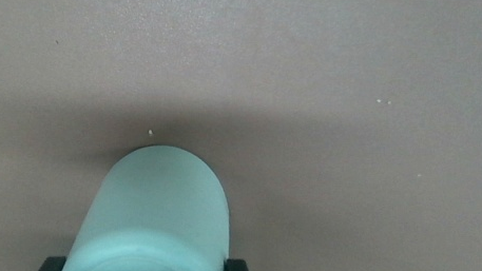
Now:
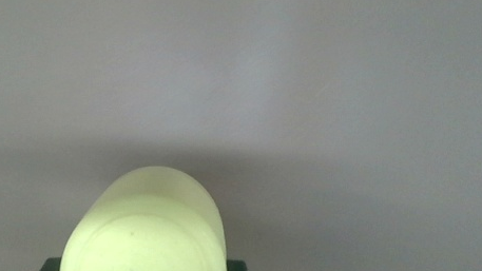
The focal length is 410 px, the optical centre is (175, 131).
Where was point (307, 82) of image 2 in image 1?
out of view
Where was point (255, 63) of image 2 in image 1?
out of view
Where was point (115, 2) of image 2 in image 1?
out of view
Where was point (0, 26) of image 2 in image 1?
out of view
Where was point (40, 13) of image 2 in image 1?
out of view
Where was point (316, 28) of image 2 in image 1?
out of view
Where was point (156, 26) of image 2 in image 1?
out of view
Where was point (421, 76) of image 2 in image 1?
out of view
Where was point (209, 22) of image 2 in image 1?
out of view
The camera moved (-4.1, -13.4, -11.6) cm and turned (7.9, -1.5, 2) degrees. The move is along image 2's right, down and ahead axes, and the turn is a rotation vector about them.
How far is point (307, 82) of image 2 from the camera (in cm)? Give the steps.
In image 1: out of view, so can't triangulate
Depth by eye ≈ 30.4 cm
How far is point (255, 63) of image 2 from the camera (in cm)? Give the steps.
In image 1: out of view, so can't triangulate
Depth by eye ≈ 30.7 cm
